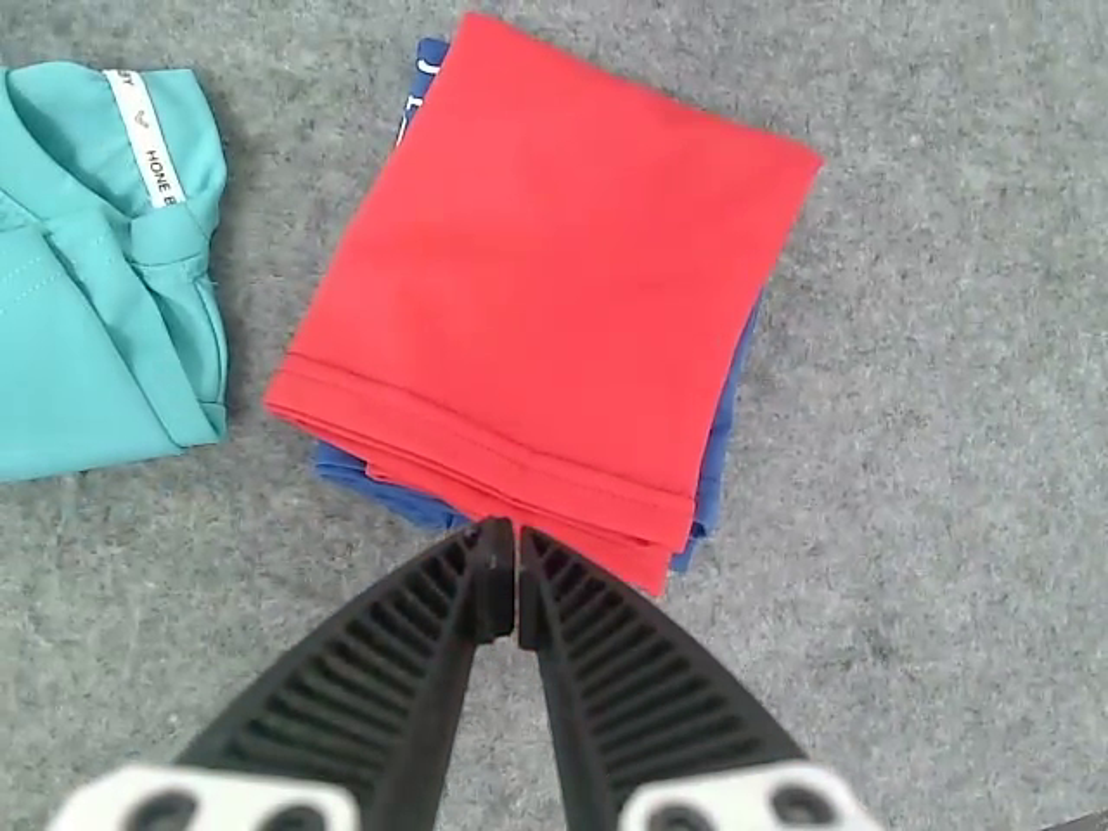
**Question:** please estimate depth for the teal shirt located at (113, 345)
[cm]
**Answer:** approx. 25.7 centimeters

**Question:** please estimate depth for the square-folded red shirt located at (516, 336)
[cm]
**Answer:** approx. 24.9 centimeters

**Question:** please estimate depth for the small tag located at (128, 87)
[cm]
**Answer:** approx. 26.2 centimeters

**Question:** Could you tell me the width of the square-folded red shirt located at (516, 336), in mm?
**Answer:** approx. 130 millimeters

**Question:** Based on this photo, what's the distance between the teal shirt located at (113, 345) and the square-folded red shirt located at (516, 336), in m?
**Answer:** approx. 0.132 meters

